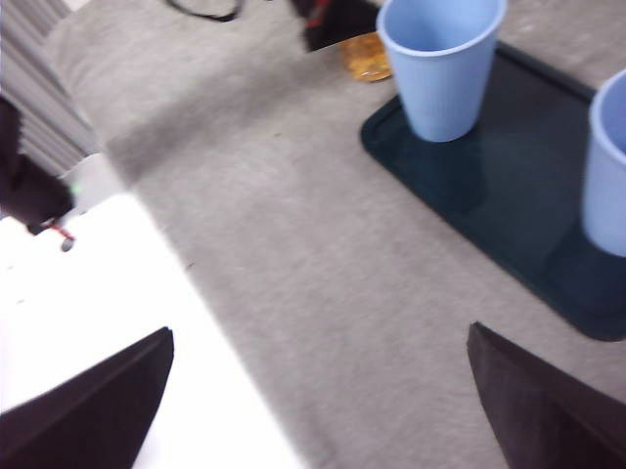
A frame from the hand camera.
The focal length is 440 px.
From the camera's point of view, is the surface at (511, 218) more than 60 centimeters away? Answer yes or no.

no

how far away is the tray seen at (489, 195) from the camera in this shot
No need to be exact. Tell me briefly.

That's 35 centimeters.

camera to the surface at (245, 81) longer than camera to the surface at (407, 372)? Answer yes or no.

yes

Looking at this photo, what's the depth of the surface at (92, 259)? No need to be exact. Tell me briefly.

Roughly 44 centimeters.

